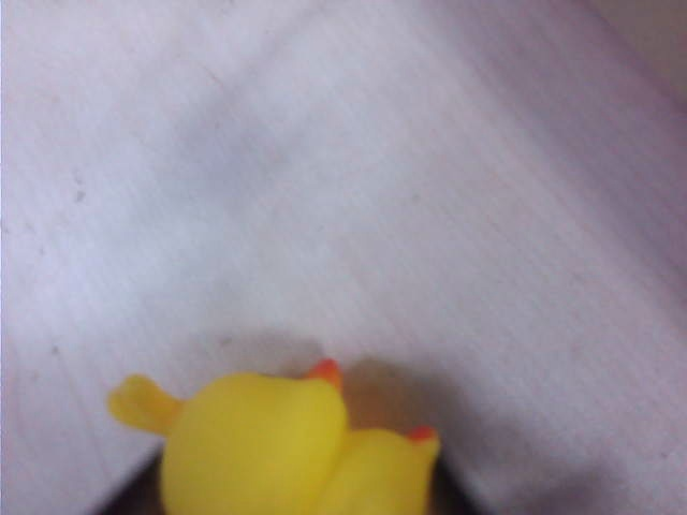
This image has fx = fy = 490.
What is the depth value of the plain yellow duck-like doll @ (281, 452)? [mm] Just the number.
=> 81
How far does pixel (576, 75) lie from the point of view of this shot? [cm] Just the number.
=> 10.9
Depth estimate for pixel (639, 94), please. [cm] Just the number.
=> 10.7
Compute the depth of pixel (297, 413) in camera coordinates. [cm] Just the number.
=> 8.5
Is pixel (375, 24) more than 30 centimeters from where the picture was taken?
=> nope
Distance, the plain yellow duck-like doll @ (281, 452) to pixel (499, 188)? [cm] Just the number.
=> 7.2
